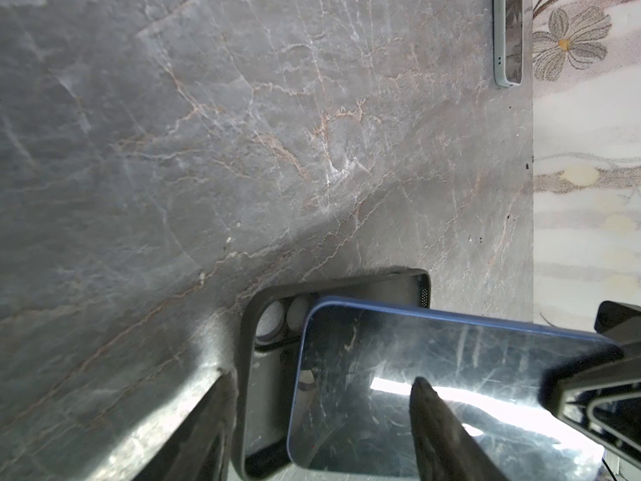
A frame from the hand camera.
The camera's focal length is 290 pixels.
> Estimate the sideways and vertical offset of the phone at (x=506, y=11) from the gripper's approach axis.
195 mm to the right, 140 mm up
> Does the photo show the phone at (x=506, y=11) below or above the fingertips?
above
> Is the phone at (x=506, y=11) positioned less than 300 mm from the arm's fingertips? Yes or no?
no
